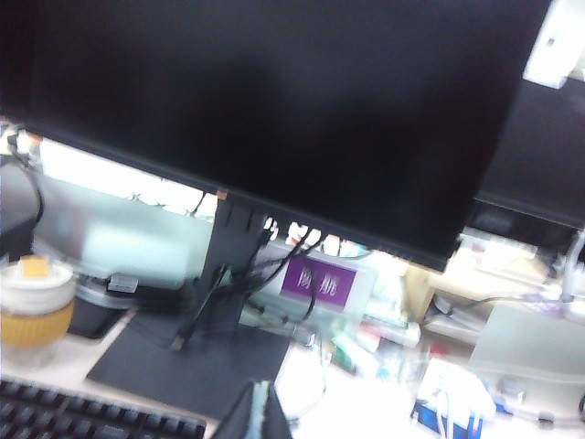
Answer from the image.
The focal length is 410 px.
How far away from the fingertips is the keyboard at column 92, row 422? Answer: 427 mm.
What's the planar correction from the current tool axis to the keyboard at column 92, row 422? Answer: Left: 207 mm, then down: 310 mm.
